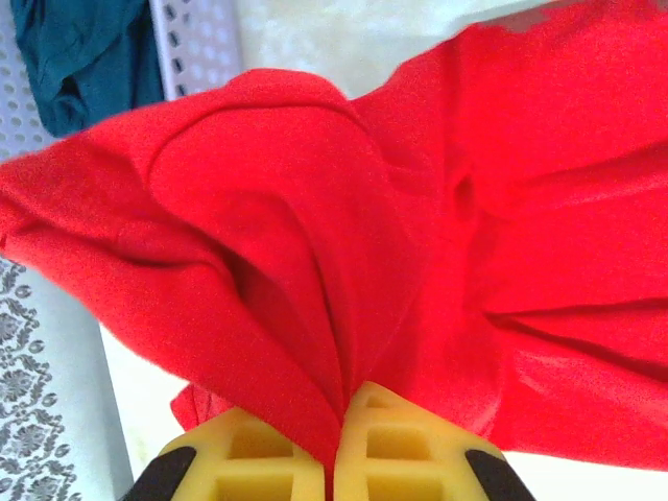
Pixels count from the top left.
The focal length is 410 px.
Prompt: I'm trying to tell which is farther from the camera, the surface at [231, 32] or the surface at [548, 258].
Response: The surface at [231, 32]

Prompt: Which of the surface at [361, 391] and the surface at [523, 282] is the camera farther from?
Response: The surface at [523, 282]

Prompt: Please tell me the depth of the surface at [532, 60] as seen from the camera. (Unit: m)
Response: About 0.205 m

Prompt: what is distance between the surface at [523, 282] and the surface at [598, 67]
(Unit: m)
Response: About 0.112 m

